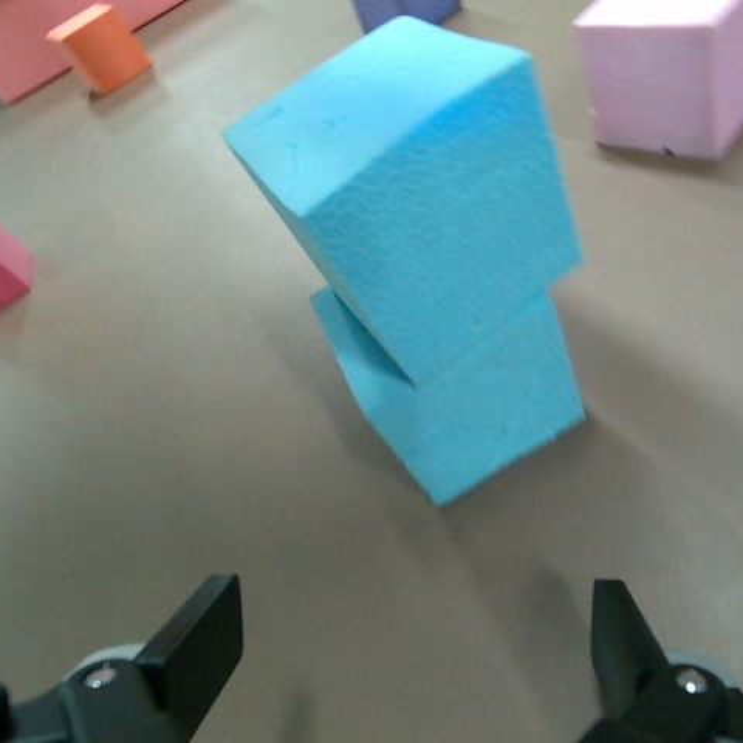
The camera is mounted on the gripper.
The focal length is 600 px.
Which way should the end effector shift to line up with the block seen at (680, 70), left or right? Right.
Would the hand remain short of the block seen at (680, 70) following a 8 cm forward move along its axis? Yes.
